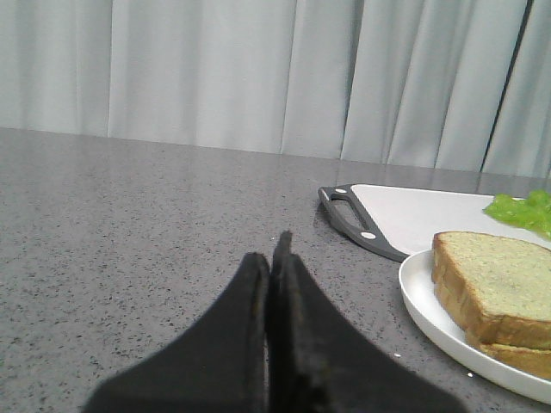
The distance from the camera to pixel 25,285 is 30.2 cm.
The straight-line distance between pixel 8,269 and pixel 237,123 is 50.4 cm.
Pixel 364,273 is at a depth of 37.1 cm.
